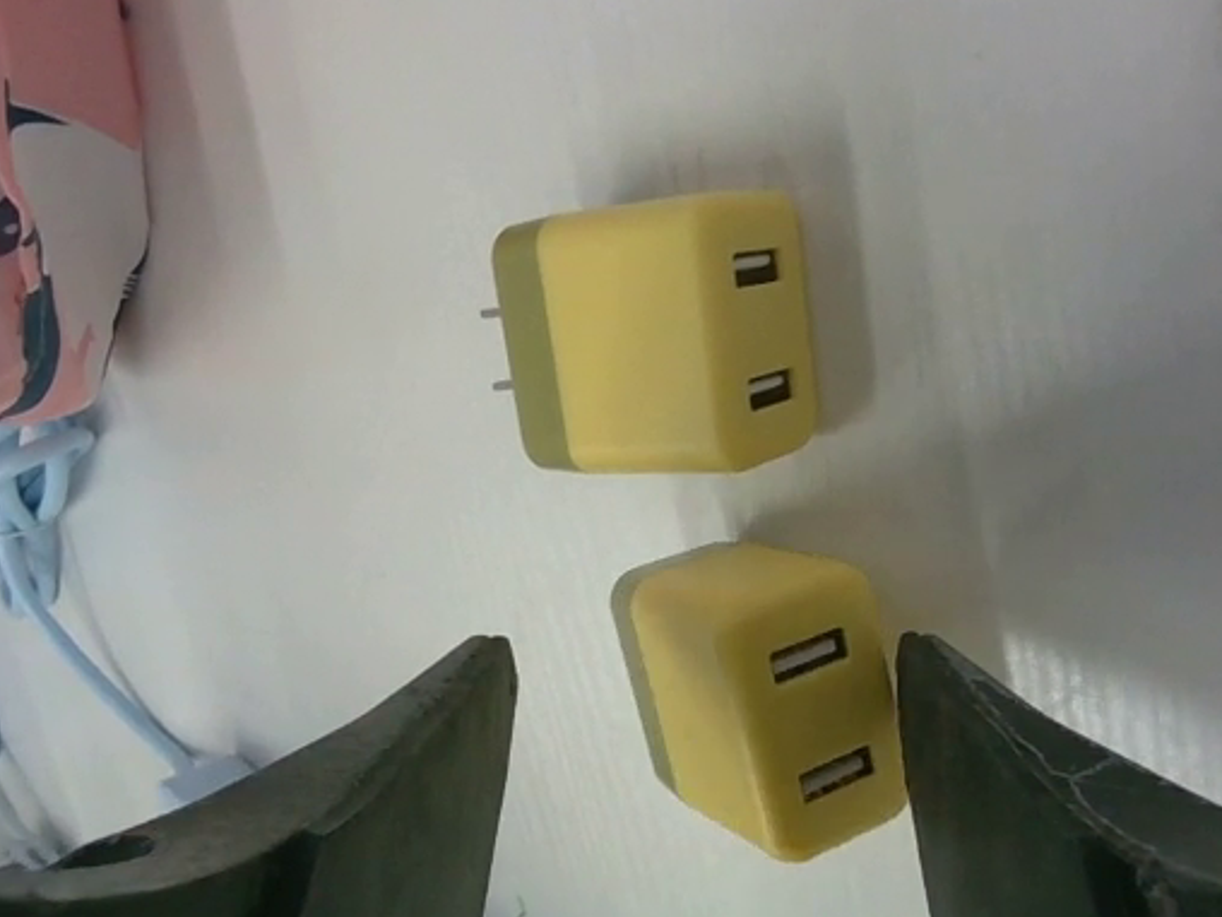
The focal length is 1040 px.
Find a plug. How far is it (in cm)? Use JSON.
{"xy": [650, 290], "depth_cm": 14.7}
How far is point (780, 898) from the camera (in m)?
0.206
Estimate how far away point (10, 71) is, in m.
0.228
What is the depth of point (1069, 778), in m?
0.090
